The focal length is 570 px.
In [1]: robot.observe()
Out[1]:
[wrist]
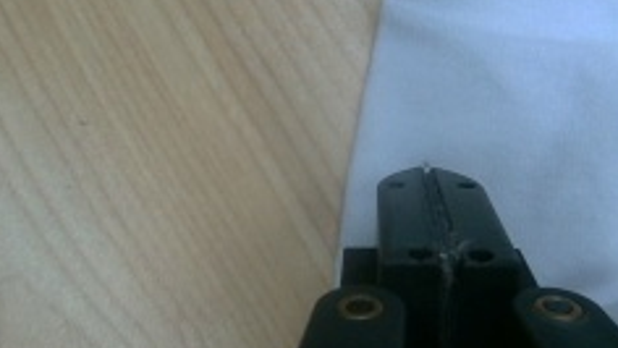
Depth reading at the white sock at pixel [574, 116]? 102 millimeters
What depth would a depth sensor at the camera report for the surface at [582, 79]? 105 millimeters
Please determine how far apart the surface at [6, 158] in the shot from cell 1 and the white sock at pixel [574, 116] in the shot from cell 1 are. 111 millimeters
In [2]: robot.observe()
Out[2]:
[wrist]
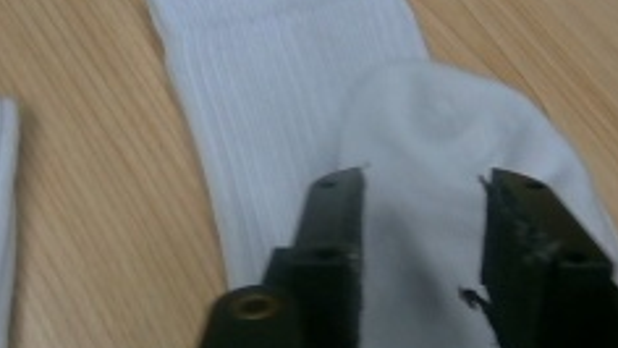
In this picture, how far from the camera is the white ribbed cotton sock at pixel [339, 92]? 158 millimeters
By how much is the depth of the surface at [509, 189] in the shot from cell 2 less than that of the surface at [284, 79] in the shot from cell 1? 35 millimeters
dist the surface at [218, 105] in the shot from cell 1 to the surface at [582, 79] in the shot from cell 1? 74 millimeters
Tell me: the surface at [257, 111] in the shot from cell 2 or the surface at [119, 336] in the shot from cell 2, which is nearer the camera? the surface at [119, 336] in the shot from cell 2
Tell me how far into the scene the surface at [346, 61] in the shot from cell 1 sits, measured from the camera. 127 millimeters
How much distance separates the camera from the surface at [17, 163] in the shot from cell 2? 145 millimeters
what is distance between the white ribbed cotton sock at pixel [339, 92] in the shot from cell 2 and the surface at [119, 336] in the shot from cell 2 82 millimeters
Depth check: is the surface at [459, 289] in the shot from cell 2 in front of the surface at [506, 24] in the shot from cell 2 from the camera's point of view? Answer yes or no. yes
